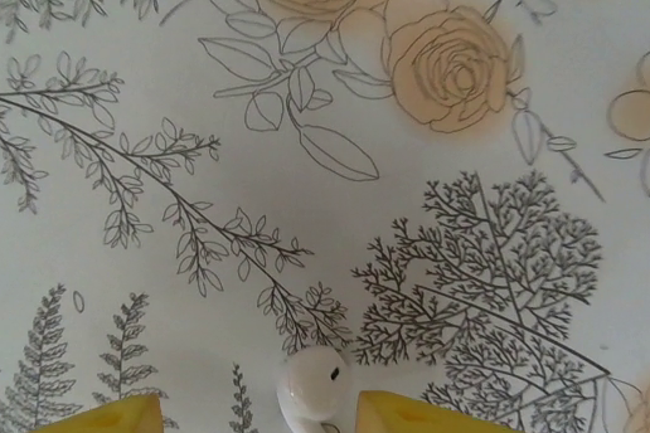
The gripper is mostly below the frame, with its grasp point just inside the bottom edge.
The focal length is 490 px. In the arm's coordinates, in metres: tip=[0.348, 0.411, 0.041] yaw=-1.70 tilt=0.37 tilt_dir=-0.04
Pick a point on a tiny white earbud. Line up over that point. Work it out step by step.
Tiny white earbud: pixel (314, 380)
Going straight down, the gripper lands at: (262, 370)
Offset right in the image ≈ 0.012 m
Offset up in the image ≈ -0.002 m
Image right, in the arm's axes = (cos(yaw), sin(yaw)) = (cos(-1.70), sin(-1.70)) = (-0.129, -0.992)
Image up, in the arm's axes = (-sin(yaw), cos(yaw)) = (0.992, -0.129)
Move = offset right * image right + offset up * image up = 0.012 * (-0.129, -0.992) + (-0.002) * (0.992, -0.129) = (-0.004, -0.012) m
Target = tip + move = (0.348, 0.411) + (-0.004, -0.012) = (0.344, 0.399) m
Length of the move = sqrt((-0.004)^2 + (-0.012)^2) = 0.013 m
Already lined up (within 0.02 m)? 0.013 < 0.02, so yes
